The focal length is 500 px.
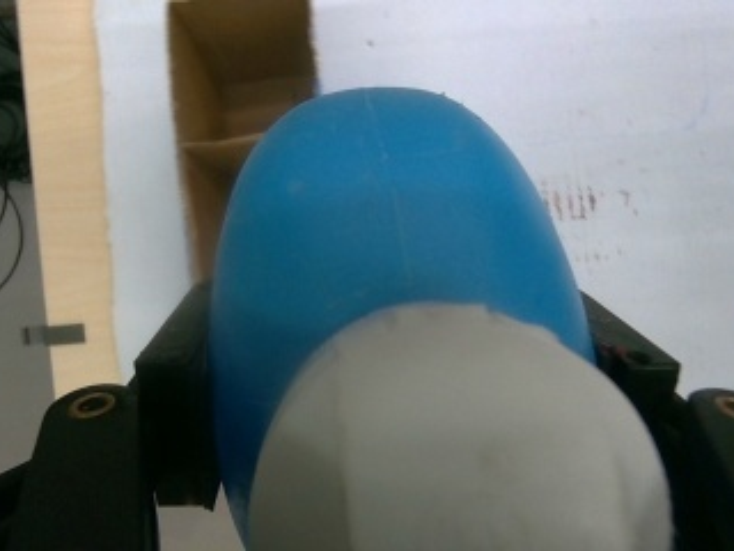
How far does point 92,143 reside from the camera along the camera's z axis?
0.513m

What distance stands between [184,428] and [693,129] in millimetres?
577

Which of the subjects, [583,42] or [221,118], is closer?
[221,118]

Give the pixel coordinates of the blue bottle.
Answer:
(397, 276)

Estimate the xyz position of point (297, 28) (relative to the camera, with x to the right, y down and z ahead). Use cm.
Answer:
(-6.1, -21.1, 42.0)

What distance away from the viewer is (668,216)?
20.07 inches

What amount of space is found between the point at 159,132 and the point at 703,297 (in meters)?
0.573

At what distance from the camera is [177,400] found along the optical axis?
0.082 meters

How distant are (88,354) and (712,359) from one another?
0.648 m

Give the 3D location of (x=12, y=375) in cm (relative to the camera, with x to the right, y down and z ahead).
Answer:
(-87.4, 24.6, 115.3)

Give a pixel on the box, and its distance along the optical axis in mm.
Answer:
[237,79], 478 mm

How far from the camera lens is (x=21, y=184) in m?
1.140

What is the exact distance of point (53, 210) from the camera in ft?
1.699

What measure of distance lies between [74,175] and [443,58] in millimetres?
408

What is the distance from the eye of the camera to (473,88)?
50.0cm

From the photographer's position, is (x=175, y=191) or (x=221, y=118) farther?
(x=175, y=191)

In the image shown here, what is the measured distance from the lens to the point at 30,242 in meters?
1.142

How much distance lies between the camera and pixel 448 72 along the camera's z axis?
0.499 metres
